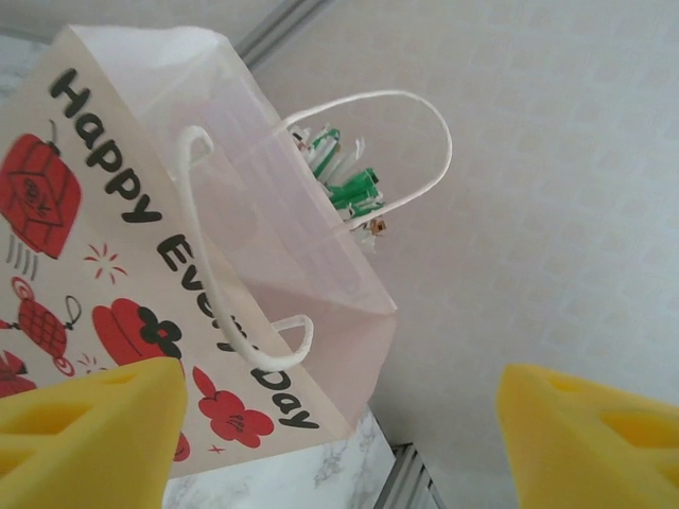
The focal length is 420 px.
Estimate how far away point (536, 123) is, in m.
0.546
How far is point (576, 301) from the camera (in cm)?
57.3
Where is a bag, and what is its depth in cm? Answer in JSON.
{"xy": [161, 198], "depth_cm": 16.7}
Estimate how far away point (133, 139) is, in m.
0.161
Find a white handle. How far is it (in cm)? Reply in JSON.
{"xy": [350, 225], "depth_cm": 27.2}
